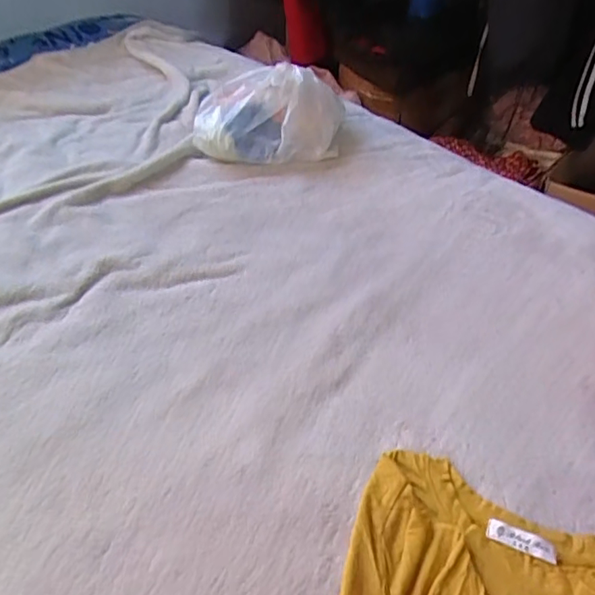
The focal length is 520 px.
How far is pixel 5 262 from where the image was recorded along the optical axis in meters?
0.66

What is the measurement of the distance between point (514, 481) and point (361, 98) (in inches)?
44.77

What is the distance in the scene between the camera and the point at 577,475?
1.633ft

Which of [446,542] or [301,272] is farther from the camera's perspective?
[301,272]

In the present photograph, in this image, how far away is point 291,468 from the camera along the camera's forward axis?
1.594 ft

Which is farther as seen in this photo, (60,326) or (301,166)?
(301,166)

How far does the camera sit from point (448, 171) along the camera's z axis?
869 millimetres

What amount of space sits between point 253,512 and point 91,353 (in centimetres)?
25.6

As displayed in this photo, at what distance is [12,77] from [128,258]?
1.822 feet

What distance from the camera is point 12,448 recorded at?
0.49 m

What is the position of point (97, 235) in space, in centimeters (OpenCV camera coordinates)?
(-27.1, -8.5, 71.0)

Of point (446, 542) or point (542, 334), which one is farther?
point (542, 334)

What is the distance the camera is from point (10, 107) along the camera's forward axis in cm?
91.3

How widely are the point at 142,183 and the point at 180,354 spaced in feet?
1.10

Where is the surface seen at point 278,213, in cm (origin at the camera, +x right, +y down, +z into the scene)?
(-2.9, -12.5, 77.8)

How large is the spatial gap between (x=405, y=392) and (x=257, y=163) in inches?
17.80

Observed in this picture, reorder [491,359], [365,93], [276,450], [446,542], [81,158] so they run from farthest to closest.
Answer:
1. [365,93]
2. [81,158]
3. [491,359]
4. [276,450]
5. [446,542]

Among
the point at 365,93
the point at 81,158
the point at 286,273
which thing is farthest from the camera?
the point at 365,93

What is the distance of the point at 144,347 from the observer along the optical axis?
1.923 feet

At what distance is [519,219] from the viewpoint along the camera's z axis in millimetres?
776

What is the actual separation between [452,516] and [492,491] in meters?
0.05

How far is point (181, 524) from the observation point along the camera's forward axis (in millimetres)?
452

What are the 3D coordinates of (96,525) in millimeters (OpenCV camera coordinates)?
(-171, 195, 450)
